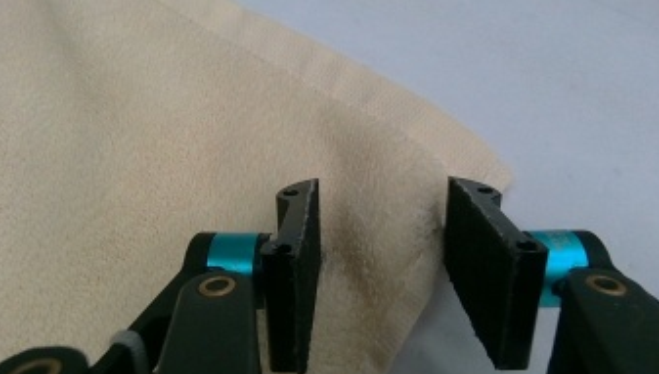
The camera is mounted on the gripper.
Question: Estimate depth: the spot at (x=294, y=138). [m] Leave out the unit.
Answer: 0.111

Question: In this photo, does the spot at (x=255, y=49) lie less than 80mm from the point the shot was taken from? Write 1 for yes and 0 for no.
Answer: 0

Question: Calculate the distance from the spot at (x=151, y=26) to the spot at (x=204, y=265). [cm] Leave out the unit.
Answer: 10.9

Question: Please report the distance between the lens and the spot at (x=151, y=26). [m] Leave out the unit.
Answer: 0.150

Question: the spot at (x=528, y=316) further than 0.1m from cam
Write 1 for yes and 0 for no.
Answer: 0

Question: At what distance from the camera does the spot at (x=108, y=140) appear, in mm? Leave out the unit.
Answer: 115

